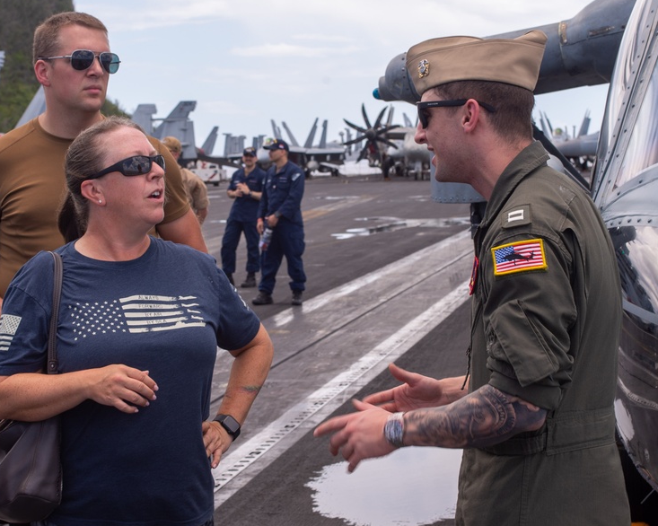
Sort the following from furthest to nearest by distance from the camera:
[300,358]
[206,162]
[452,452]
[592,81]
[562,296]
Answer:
[206,162]
[300,358]
[592,81]
[452,452]
[562,296]

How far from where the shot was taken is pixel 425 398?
2924mm

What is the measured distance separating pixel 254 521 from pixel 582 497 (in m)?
3.32

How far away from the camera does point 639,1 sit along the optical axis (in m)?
5.11

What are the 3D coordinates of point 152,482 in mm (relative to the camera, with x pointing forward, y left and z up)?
(2750, 446, -554)

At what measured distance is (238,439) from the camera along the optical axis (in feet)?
23.5

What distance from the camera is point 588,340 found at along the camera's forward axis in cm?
246

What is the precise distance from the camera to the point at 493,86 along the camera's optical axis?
253 centimetres

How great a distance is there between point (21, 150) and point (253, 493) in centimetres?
298

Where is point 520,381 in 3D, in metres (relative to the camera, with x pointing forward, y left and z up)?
(2.27, -0.39, -0.24)

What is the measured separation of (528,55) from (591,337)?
2.17ft

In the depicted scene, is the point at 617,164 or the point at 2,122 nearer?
the point at 617,164

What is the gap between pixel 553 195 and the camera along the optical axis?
247 centimetres

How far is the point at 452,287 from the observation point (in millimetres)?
15109

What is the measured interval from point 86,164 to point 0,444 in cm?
77

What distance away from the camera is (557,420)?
2.44 m

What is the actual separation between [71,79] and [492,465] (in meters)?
1.94

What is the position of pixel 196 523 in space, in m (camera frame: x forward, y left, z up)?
(2.82, 0.34, -0.67)

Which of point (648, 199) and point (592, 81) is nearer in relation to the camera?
point (648, 199)

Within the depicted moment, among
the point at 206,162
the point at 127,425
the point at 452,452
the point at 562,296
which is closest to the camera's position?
the point at 562,296

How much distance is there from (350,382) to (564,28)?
10.5 feet

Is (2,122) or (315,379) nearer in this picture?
(315,379)

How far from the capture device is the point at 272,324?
12.2 m
